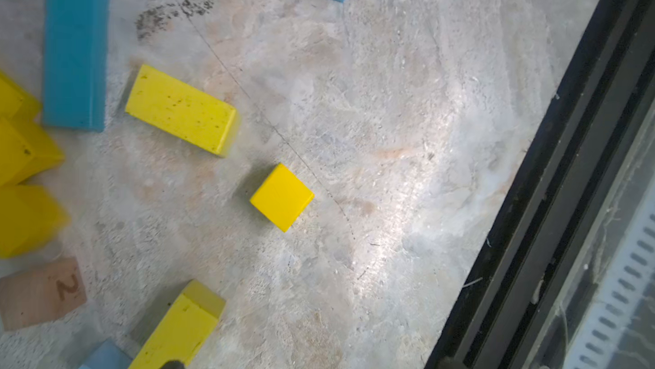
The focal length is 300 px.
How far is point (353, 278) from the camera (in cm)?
22.4
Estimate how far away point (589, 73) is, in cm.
23.1
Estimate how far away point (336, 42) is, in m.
0.21
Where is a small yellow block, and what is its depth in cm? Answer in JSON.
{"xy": [189, 322], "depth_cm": 18.5}
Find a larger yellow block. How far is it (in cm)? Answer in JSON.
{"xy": [12, 150], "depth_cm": 17.2}
